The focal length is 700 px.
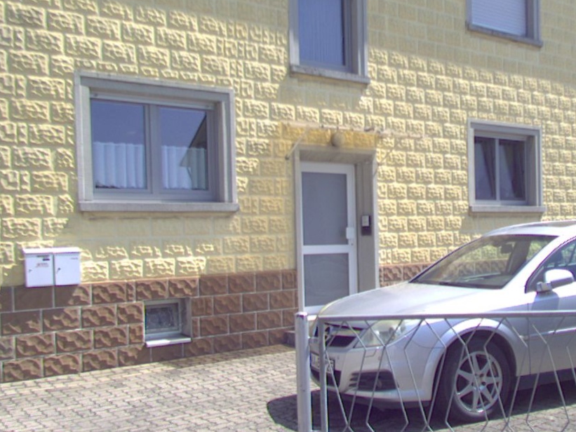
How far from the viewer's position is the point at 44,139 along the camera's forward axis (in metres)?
7.59

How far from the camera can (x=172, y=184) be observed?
869cm

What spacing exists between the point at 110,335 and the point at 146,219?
4.30 feet

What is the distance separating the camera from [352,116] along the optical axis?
983 centimetres

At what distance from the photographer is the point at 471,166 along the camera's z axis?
11.1m

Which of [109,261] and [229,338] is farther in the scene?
[229,338]

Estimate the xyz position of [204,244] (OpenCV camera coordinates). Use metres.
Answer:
(-0.98, 0.34, 8.49)

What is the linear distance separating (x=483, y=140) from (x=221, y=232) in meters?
5.38

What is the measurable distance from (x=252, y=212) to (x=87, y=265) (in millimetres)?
2125

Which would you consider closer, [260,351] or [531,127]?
[260,351]

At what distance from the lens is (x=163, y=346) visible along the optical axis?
320 inches

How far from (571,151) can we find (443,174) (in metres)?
3.40

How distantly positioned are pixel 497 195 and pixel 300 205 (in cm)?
425

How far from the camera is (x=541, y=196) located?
1205 centimetres

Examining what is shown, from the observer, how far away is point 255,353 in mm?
8594

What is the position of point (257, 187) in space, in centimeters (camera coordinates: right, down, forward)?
(-37, -34, 892)

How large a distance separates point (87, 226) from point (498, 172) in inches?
277

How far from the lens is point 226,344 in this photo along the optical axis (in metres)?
8.56

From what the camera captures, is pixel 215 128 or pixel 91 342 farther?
pixel 215 128

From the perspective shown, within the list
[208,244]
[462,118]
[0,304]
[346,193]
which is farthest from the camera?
[462,118]

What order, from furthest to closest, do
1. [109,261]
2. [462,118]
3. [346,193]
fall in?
[462,118] > [346,193] > [109,261]

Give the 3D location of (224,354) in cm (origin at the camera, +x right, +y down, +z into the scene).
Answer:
(-75, 163, 847)

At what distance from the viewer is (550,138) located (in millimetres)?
12282
